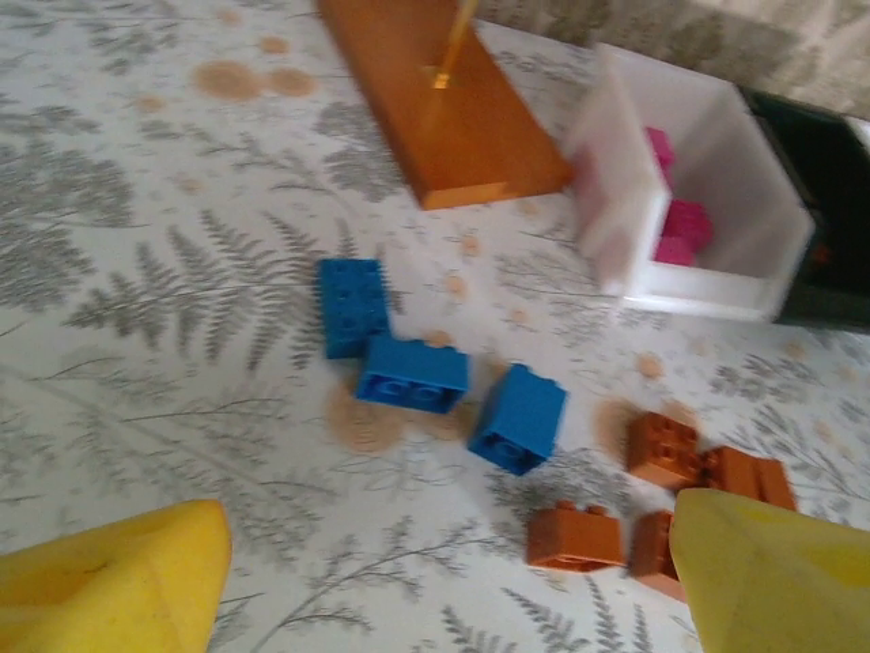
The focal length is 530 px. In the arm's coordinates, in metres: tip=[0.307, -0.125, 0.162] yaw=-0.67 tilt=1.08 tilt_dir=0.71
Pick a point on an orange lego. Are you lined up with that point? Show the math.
Orange lego: at (568, 540)
Going straight down, the gripper lands at: (327, 612)
Error right in the picture ≈ 0.093 m
Error up in the picture ≈ 0.025 m
Picture right, in the arm's axes = (cos(yaw), sin(yaw)) = (cos(-0.67), sin(-0.67)) = (0.784, -0.621)
Picture up, in the arm's axes = (-sin(yaw), cos(yaw)) = (0.621, 0.784)
Move = error right × picture right + error up × picture up = 0.093 × (0.784, -0.621) + 0.025 × (0.621, 0.784) = (0.088, -0.038) m
Target = tip + move = (0.307, -0.125) + (0.088, -0.038) = (0.395, -0.163) m
Length of the move = √(0.088² + (-0.038)²) = 0.096 m
Lined up (within 0.02 m)? 0.096 ≥ 0.02, so no
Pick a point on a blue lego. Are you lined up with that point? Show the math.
Blue lego: at (518, 425)
Going straight down, the gripper lands at: (327, 612)
Error right in the picture ≈ 0.074 m
Error up in the picture ≈ 0.074 m
Picture right, in the arm's axes = (cos(yaw), sin(yaw)) = (cos(-0.67), sin(-0.67)) = (0.784, -0.621)
Picture up, in the arm's axes = (-sin(yaw), cos(yaw)) = (0.621, 0.784)
Move = error right × picture right + error up × picture up = 0.074 × (0.784, -0.621) + 0.074 × (0.621, 0.784) = (0.104, 0.012) m
Target = tip + move = (0.307, -0.125) + (0.104, 0.012) = (0.411, -0.113) m
Length of the move = √(0.104² + 0.012²) = 0.105 m
Lined up (within 0.02 m)? 0.105 ≥ 0.02, so no
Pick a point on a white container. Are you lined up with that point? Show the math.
White container: at (726, 169)
Going straight down, the gripper lands at: (327, 612)
Error right in the picture ≈ 0.249 m
Error up in the picture ≈ 0.284 m
Picture right, in the arm's axes = (cos(yaw), sin(yaw)) = (cos(-0.67), sin(-0.67)) = (0.784, -0.621)
Picture up, in the arm's axes = (-sin(yaw), cos(yaw)) = (0.621, 0.784)
Move = error right × picture right + error up × picture up = 0.249 × (0.784, -0.621) + 0.284 × (0.621, 0.784) = (0.372, 0.068) m
Target = tip + move = (0.307, -0.125) + (0.372, 0.068) = (0.679, -0.057) m
Length of the move = √(0.372² + 0.068²) = 0.378 m
Lined up (within 0.02 m)? 0.378 ≥ 0.02, so no
